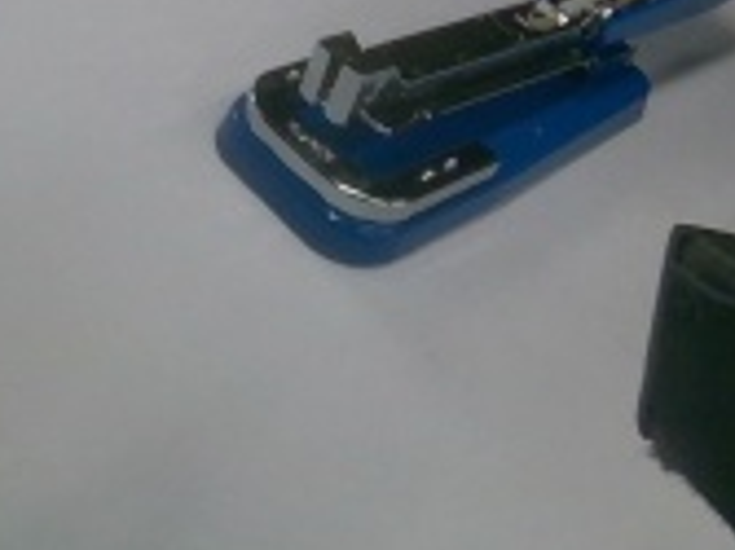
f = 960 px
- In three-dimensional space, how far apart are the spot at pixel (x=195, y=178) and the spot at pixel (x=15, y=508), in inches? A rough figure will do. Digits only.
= 4
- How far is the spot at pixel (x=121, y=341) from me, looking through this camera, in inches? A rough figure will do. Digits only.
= 8
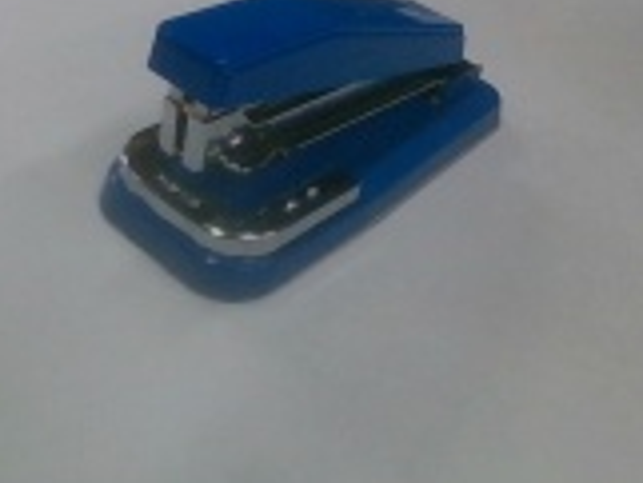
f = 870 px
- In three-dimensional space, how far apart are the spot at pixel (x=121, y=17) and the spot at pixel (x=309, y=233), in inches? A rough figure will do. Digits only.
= 5
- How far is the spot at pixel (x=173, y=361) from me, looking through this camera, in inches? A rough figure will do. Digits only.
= 8
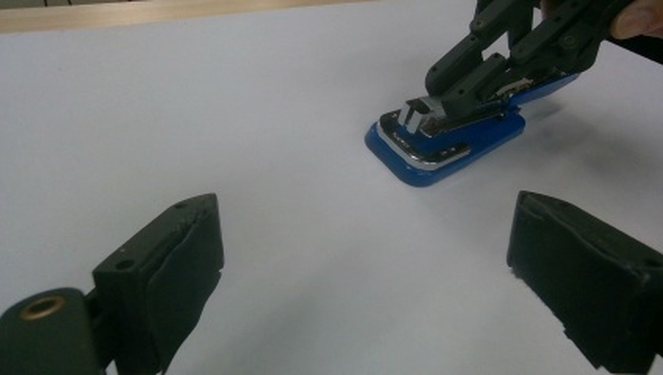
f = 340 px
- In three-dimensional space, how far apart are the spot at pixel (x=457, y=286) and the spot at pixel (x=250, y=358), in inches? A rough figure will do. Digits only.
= 4
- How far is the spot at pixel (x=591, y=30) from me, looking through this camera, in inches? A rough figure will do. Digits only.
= 7
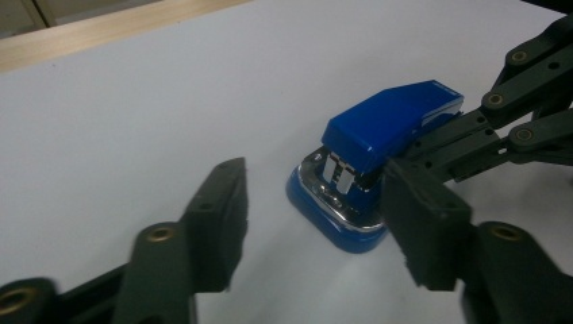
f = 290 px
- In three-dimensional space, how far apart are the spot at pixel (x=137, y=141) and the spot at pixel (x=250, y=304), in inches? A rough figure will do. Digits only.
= 5
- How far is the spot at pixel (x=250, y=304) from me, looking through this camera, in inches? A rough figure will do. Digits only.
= 5
